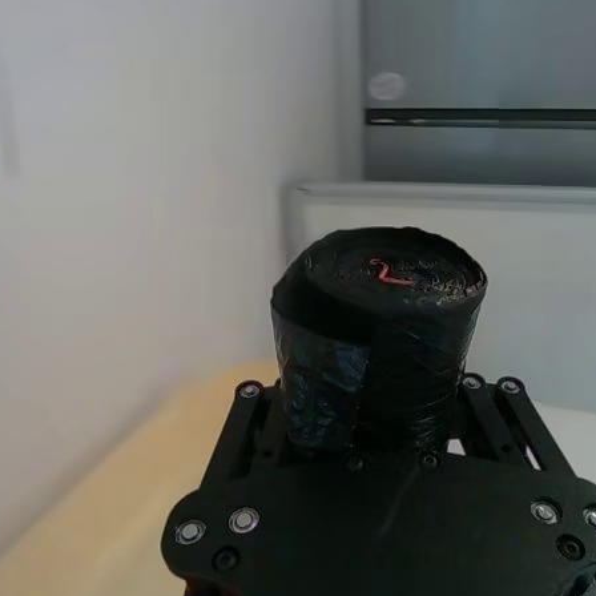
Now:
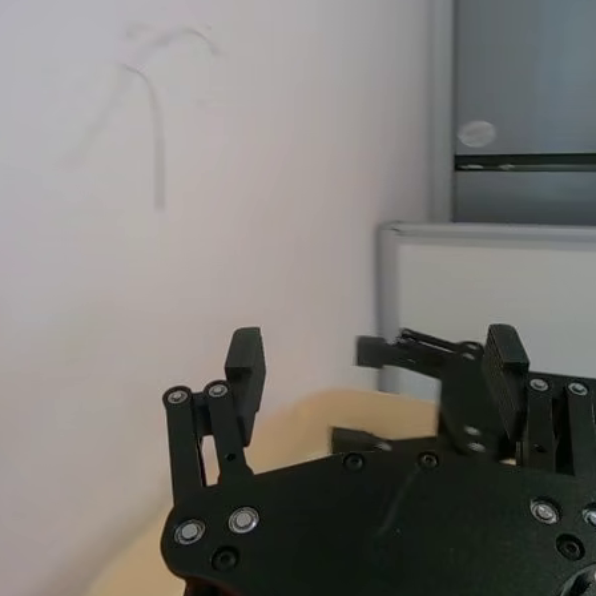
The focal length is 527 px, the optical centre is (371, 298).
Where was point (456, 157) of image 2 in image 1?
[367, 111]
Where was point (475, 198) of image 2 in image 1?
[386, 154]
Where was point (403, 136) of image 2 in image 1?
[309, 87]
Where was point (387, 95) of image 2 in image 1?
[289, 42]
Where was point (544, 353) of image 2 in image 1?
hidden
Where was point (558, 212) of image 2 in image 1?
[468, 168]
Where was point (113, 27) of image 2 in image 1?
out of view
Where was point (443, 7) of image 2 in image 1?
out of view
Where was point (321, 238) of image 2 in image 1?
[220, 201]
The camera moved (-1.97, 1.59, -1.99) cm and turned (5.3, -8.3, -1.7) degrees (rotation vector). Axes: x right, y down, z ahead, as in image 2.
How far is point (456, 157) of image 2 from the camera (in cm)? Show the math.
Match in image 1: (367, 111)
Lens distortion: small
Corrected for the turn = (367, 111) rotated by (-5.3, 8.3, 1.7) degrees = (448, 164)
Shift in x = 448 - 456 = -8 px, too small to triangulate
Estimated depth ≈ 94.3 cm
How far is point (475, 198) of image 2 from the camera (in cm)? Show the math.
Match in image 1: (386, 154)
Lens distortion: small
Corrected for the turn = (386, 154) rotated by (-5.3, 8.3, 1.7) degrees = (466, 205)
Shift in x = 466 - 475 = -9 px, too small to triangulate
Estimated depth ≈ 95.1 cm
